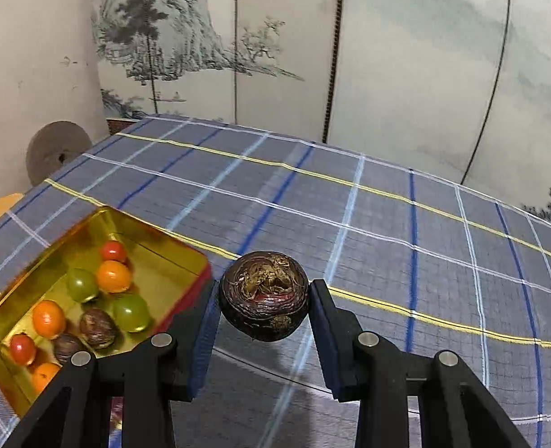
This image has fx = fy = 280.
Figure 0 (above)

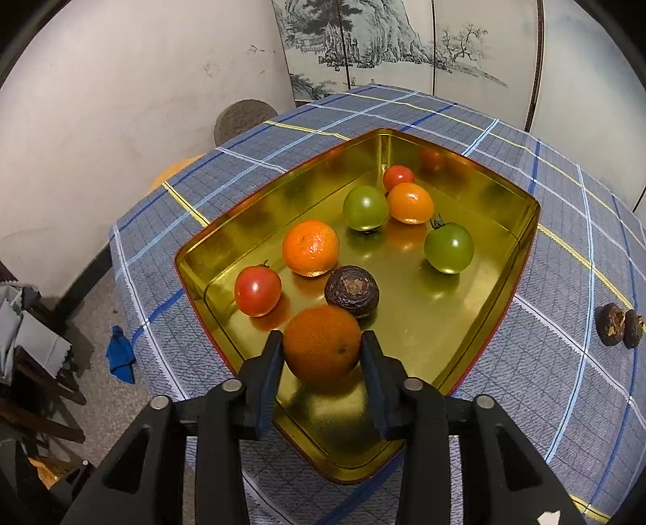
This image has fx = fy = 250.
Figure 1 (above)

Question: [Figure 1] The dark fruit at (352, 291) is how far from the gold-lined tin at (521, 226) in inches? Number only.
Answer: 6.7

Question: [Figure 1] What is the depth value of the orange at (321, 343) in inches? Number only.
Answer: 4.2

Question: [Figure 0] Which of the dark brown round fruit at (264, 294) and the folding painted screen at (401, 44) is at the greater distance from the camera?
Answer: folding painted screen

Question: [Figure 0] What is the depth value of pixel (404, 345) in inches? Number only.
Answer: 9.5

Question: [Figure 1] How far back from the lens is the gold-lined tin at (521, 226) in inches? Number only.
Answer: 6.6

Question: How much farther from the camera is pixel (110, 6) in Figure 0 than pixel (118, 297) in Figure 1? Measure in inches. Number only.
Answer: 29.4

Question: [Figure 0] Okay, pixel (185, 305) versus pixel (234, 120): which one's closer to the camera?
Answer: pixel (185, 305)

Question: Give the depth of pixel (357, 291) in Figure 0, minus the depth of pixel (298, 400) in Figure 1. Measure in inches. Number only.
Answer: 6.1

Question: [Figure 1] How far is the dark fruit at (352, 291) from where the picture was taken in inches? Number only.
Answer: 5.9

